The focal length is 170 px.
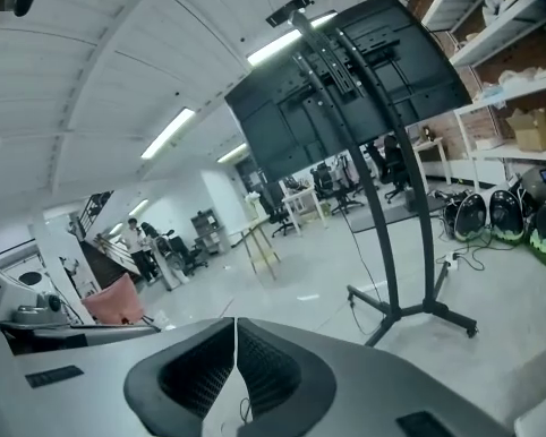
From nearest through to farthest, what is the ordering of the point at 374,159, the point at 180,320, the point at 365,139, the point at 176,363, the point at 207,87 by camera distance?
the point at 176,363 → the point at 365,139 → the point at 180,320 → the point at 207,87 → the point at 374,159

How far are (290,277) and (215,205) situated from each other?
323.7 centimetres

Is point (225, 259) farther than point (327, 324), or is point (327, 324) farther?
point (225, 259)

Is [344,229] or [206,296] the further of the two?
[344,229]

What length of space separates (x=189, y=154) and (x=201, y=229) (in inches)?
81.61

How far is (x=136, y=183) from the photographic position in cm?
343.4

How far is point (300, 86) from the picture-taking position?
29.12 inches

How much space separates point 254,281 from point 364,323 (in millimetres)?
1507

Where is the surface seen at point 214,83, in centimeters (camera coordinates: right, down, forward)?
(-79.9, -212.3, 221.3)

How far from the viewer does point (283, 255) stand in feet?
8.840

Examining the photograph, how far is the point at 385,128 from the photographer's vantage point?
26.98 inches

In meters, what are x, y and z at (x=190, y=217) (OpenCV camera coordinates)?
(-2.282, -0.043, 4.443)

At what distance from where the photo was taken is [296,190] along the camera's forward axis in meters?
3.288

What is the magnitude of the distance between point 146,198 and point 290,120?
190.58 inches

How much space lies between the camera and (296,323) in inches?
46.83

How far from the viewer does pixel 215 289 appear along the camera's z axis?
2370 millimetres

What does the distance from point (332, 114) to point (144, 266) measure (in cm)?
431.8

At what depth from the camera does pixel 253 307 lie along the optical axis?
1600 millimetres

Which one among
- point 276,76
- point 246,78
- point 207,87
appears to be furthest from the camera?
point 207,87

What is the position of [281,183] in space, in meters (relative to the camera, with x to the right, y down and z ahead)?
(0.162, -0.630, 3.158)

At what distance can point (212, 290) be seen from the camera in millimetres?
2368

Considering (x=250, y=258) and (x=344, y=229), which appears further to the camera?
(x=344, y=229)

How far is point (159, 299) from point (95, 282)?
2.411m
